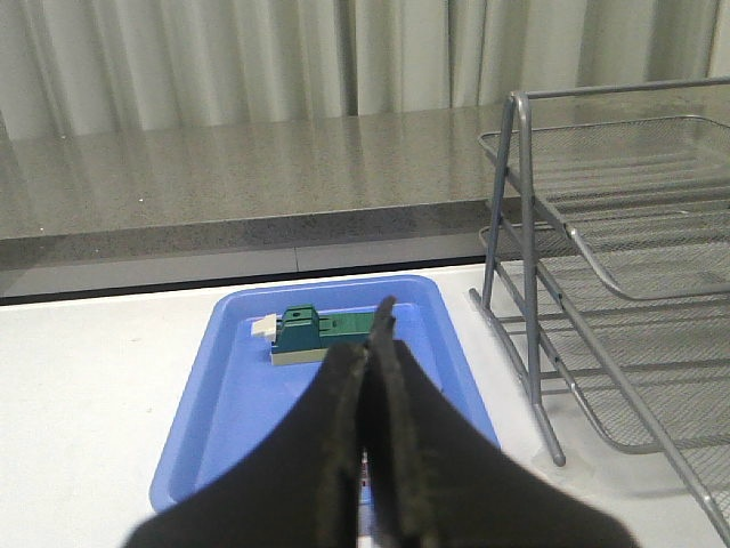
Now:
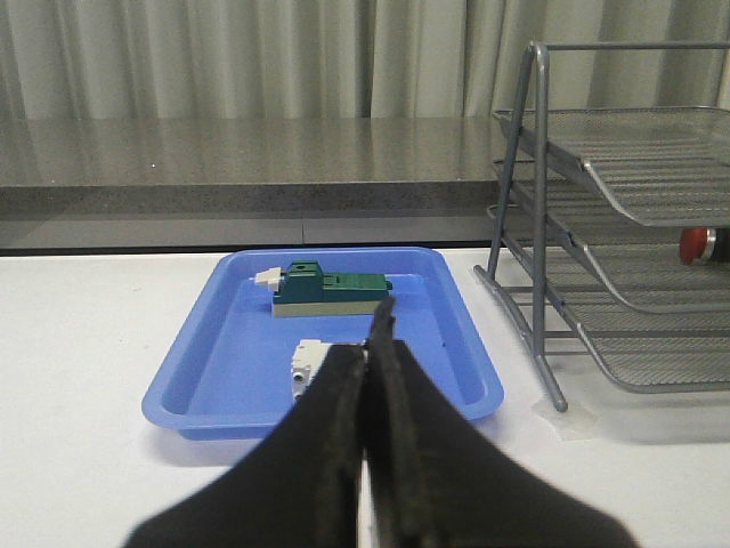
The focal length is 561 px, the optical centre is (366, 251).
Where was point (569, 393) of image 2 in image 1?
[567, 441]
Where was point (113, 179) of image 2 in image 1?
[102, 222]
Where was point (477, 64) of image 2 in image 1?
[463, 52]
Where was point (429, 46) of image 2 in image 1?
[413, 37]
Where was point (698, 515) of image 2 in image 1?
out of view
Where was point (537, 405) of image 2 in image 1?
[536, 459]
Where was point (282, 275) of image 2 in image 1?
[278, 322]
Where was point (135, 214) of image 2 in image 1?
[127, 256]
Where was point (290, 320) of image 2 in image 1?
[289, 368]
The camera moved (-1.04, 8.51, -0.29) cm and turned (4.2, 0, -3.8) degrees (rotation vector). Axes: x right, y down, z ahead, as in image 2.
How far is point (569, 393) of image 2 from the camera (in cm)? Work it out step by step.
Match in image 1: (567, 441)
Lens distortion: small
Corrected for the turn = (567, 441) rotated by (-4.2, 0, 3.8) degrees = (558, 502)
Shift in y = 502 − 393 = 109 px
Pixels from centre = 502 − 251 = 251 px
Depth = (focal length × move down − pixels from centre × move ahead) / shift = (561 × 8.51 − 251 × (-0.29)) / 109 = (4774.11 − (-72.79)) / 109 = 4846.9 / 109 = 44.5 cm
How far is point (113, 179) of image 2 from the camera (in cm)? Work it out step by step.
Match in image 1: (102, 222)
Lens distortion: small
Corrected for the turn = (102, 222) rotated by (-4.2, 0, 3.8) degrees = (104, 246)
Shift in y = 246 − 179 = 67 px
Pixels from centre = 246 − 251 = -5 px
Depth = (focal length × move down − pixels from centre × move ahead) / shift = (561 × 8.51 − (-5) × (-0.29)) / 67 = (4774.11 − 1.45) / 67 = 4772.66 / 67 = 71.2 cm
